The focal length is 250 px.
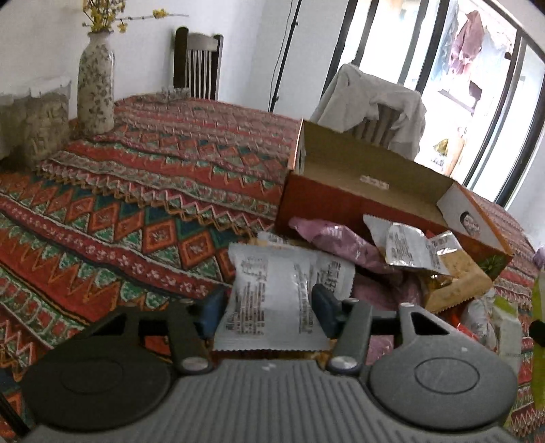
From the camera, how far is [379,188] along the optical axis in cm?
42.0

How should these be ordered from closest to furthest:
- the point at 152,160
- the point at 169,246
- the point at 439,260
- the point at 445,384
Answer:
the point at 445,384
the point at 439,260
the point at 169,246
the point at 152,160

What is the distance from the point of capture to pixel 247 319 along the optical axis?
0.434 feet

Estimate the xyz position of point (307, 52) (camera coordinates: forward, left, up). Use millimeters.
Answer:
(1526, -269, 1273)

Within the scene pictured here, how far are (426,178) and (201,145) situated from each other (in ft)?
1.337

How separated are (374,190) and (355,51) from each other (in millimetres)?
1795

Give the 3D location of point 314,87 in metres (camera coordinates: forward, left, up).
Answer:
(1.684, -0.333, 1.052)

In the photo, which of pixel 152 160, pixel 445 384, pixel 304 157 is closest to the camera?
pixel 445 384

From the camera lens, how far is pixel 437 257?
17.0 cm

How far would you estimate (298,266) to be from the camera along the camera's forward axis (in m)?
0.176

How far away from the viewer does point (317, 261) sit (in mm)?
183

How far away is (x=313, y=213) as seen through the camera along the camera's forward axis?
0.763 feet

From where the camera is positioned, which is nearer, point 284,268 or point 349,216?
point 284,268

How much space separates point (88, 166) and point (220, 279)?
257 millimetres

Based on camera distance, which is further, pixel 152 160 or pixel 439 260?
pixel 152 160

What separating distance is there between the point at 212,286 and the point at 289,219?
9.7 centimetres

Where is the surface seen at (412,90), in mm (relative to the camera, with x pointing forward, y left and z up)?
(969, -691, 666)

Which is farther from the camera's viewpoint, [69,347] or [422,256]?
[422,256]

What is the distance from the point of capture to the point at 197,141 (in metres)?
0.396

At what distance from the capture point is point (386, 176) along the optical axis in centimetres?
42.0

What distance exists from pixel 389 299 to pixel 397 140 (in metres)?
1.152

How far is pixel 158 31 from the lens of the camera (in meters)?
0.538
